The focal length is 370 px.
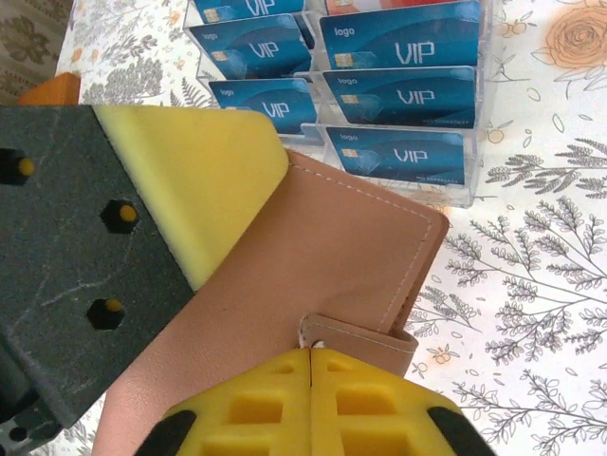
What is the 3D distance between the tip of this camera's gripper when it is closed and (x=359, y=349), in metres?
0.014

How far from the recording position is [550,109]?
0.230 metres

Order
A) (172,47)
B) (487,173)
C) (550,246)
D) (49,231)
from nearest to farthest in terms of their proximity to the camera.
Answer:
(49,231) → (550,246) → (487,173) → (172,47)

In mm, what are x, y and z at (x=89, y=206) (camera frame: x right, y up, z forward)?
(-36, 3, 60)

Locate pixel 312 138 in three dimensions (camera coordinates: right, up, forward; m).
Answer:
(0.004, 0.064, 0.266)

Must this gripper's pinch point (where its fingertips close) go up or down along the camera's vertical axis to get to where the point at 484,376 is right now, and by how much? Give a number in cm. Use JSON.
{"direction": "down", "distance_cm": 5.5}

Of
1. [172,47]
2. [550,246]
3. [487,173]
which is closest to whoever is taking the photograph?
[550,246]

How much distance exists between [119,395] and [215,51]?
0.803ft

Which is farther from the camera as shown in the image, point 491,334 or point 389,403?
point 491,334

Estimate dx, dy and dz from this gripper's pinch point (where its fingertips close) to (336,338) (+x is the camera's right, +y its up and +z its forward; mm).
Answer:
(7, 7, 2)

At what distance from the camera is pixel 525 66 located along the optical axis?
0.790 ft

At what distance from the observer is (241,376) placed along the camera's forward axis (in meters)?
0.076

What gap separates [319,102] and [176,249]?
203mm

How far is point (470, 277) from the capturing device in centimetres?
23.5

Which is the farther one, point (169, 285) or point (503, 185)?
point (503, 185)

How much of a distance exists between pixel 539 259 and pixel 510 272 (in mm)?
17

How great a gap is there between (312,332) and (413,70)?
0.527 ft

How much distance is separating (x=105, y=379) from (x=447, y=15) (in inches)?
7.95

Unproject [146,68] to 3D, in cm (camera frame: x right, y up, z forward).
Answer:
(-18.7, 18.6, 43.0)

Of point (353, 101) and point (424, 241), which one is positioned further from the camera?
point (353, 101)

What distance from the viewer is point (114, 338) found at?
6.5 centimetres

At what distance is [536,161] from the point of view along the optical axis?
22.9 centimetres

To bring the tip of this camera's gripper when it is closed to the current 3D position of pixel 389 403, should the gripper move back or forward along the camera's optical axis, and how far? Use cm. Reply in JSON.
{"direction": "back", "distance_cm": 2.4}

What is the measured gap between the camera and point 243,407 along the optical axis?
72mm

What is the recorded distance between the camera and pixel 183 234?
65 millimetres

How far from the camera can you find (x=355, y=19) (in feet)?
0.657

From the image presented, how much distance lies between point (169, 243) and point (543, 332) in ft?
0.743
